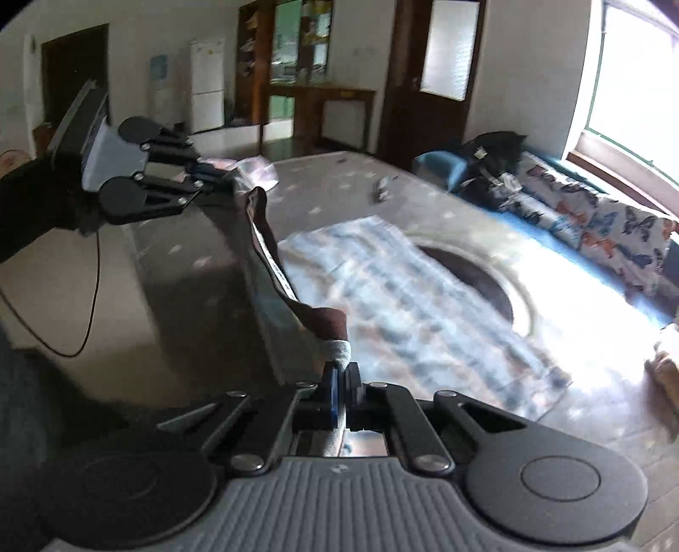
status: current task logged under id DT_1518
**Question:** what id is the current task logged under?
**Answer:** the current task is logged under DT_1518.

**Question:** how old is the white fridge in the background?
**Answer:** i can't tell the fridge's age from a photo.

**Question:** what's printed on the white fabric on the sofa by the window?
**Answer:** it has a print of butterflies in colors like orange and blue.

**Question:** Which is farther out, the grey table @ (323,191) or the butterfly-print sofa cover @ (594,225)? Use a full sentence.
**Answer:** In this photo, of the grey table @ (323,191) and the butterfly-print sofa cover @ (594,225), the more distant one is the butterfly-print sofa cover.

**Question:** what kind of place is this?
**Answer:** a room in a home

